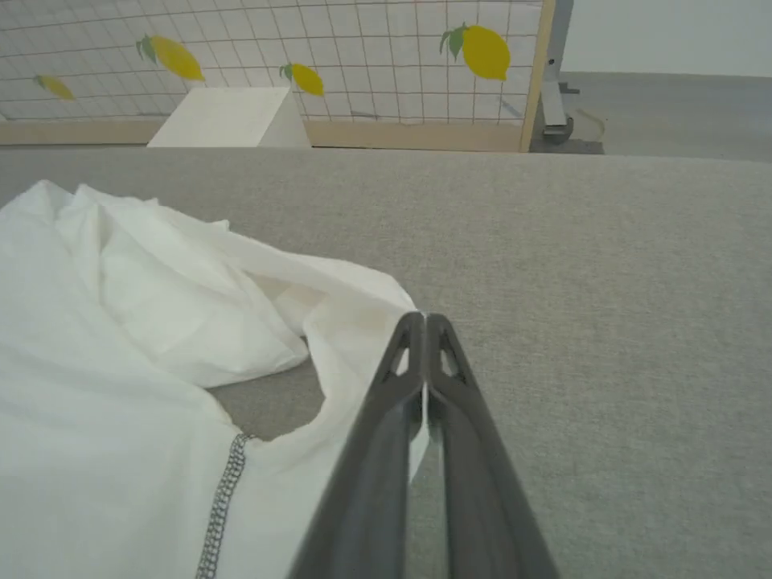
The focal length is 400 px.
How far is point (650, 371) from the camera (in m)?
0.18
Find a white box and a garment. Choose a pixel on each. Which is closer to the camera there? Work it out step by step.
White box: pixel (227, 117), depth ≈ 74.3 cm
Garment: pixel (98, 322), depth ≈ 19.3 cm
Compare the depths: 19.3 < 74.3
Answer: garment
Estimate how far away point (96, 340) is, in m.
0.19
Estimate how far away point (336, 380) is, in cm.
16.9
